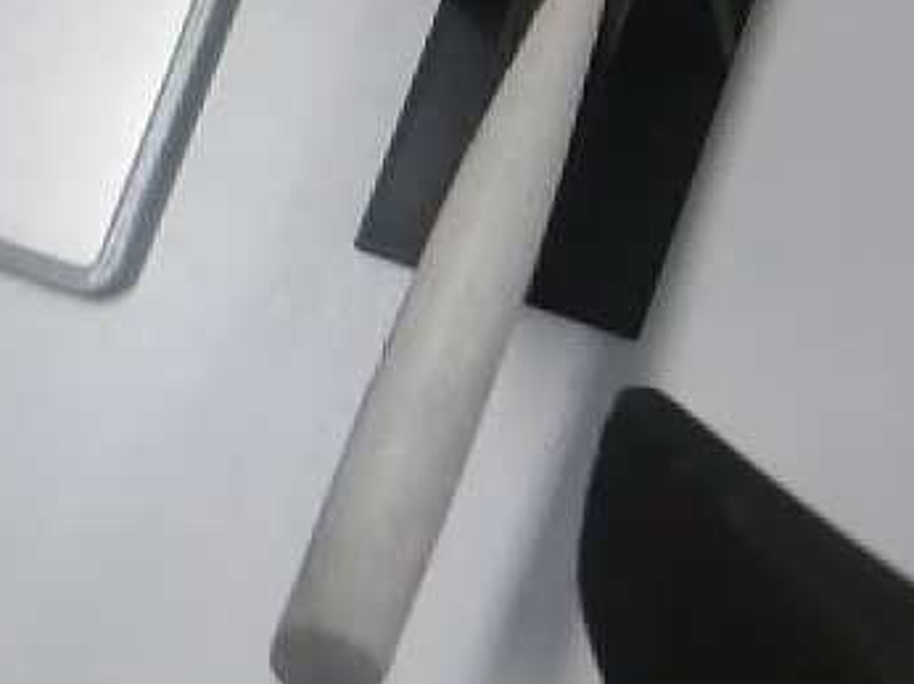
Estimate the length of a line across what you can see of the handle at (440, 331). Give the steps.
True size: about 1.7 cm
Edges: (399, 316), (501, 353)
Apparent size = sqrt((501 - 399)^2 + (353 - 316)^2) = 109 px
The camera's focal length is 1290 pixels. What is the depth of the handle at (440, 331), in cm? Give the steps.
Distance = focal length * true size / apparent size = 1290 * 1.7 / 109 = 20.1 cm
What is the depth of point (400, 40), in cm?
35.5
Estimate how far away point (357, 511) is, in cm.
19.4
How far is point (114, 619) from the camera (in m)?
0.349
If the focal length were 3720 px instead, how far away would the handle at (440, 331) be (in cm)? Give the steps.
Distance = focal length * true size / apparent size = 3720 * 1.7 / 109 = 58.0 cm
